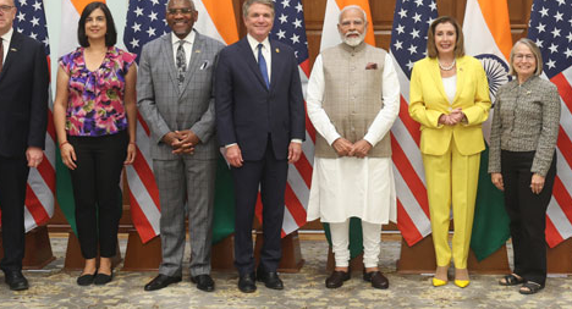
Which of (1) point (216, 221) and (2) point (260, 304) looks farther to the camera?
(1) point (216, 221)

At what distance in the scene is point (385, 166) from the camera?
13.1 feet

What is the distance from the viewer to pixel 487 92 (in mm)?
3993

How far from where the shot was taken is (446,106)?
12.9 feet

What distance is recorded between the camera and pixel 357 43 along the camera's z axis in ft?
13.1

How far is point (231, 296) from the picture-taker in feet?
12.9

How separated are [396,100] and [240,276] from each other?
1.35m

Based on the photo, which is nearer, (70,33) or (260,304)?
(260,304)

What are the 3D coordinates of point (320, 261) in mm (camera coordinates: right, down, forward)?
(237, 723, 4718)

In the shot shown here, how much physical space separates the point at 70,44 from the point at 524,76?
111 inches

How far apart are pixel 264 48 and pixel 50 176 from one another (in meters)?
1.68

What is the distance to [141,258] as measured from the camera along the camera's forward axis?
453 centimetres

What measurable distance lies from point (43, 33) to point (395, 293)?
9.05 feet

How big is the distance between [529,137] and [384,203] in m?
0.90

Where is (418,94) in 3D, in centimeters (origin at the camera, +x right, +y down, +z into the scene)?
(78, -35, 402)

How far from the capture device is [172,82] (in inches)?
155

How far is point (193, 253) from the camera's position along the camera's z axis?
13.5 ft

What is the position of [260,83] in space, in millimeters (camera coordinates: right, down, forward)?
(-139, -397, 3886)

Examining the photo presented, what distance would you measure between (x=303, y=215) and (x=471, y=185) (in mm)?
1074

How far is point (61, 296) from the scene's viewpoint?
399cm
